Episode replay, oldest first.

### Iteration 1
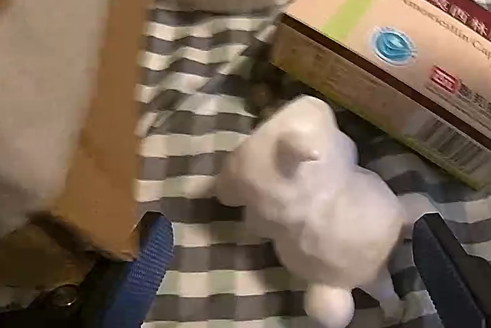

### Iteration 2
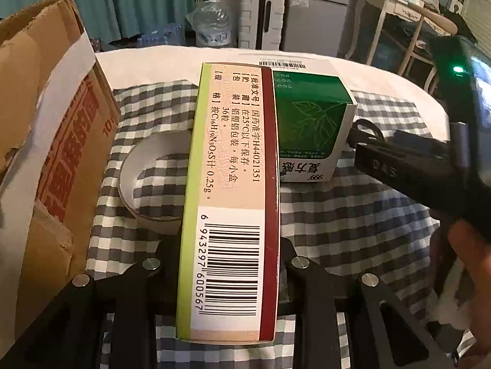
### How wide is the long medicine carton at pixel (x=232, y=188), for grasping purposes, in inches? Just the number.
1.3

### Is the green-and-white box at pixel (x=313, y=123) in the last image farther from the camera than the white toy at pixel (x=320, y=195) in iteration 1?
Yes.

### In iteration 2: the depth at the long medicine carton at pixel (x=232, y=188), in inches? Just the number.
3.2

